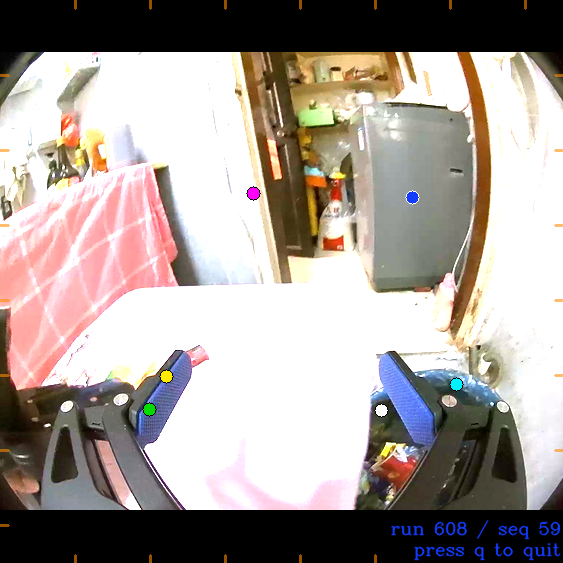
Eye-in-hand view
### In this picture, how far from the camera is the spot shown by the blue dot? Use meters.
0.736 meters.

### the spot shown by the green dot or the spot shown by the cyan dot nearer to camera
The spot shown by the green dot.

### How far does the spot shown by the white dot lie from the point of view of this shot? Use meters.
0.253 meters.

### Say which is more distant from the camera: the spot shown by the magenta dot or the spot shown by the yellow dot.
The spot shown by the magenta dot.

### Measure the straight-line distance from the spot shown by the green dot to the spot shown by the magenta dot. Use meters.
0.549 meters.

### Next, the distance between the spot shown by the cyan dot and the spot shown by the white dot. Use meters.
0.119 meters.

